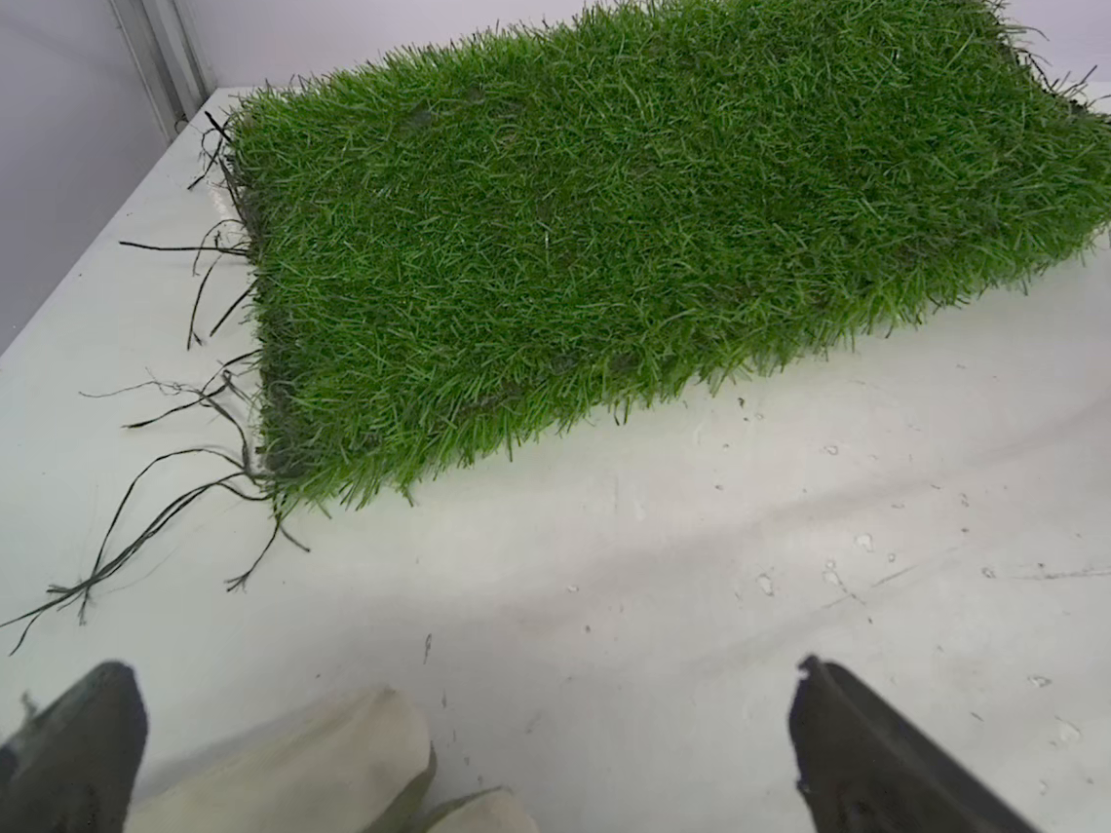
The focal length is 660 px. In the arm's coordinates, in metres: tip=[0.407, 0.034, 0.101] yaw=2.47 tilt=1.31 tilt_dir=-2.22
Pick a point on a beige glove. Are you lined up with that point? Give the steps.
Beige glove: pixel (266, 797)
Where the gripper would land if lowered vertically: (511, 829)
Error right in the picture ≈ -0.052 m
Error up in the picture ≈ 0.004 m
Picture right, in the arm's axes = (cos(yaw), sin(yaw)) = (cos(2.47), sin(2.47)) = (-0.783, 0.622)
Picture up, in the arm's axes = (-sin(yaw), cos(yaw)) = (-0.622, -0.783)
Move = error right · picture right + error up · picture up = -0.052 · (-0.783, 0.622) + 0.004 · (-0.622, -0.783) = (0.038, -0.035) m
Target = tip + move = (0.407, 0.034) + (0.038, -0.035) = (0.445, -0.001) m
Distance to move = √(0.038² + (-0.035)²) = 0.052 m
Lined up (within 0.02 m)? 0.052 ≥ 0.02, so no
